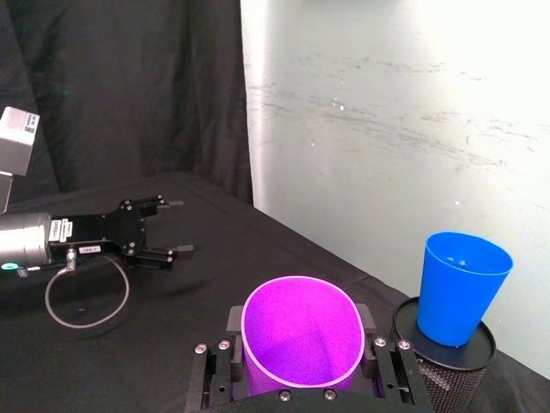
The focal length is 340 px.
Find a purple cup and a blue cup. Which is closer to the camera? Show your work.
Purple cup: pixel (301, 323), depth ≈ 16.9 cm
Blue cup: pixel (455, 298), depth ≈ 25.5 cm
Depths: 16.9 < 25.5
Closer: purple cup
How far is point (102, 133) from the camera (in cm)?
81.3
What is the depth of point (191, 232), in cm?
62.6
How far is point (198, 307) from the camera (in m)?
0.448
